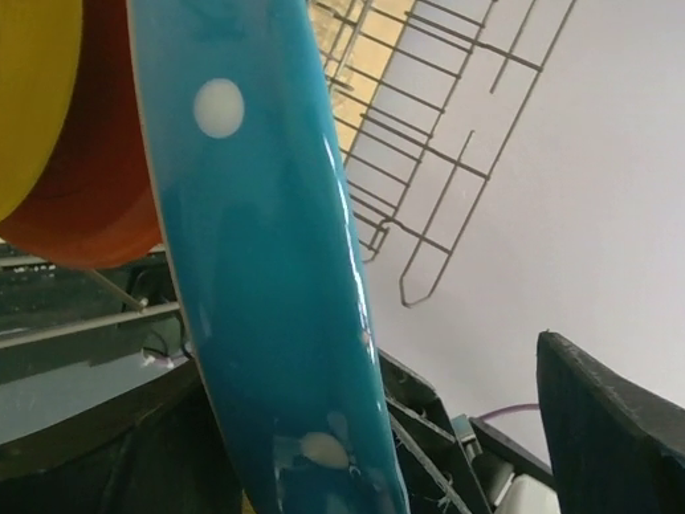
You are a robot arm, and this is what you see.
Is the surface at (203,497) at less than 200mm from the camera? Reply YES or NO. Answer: YES
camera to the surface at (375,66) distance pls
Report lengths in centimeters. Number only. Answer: 71.5
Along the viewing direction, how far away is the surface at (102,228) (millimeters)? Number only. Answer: 276
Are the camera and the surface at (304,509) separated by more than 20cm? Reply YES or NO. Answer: NO
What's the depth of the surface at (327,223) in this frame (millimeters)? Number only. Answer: 86
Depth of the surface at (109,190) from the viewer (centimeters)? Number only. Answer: 27.2
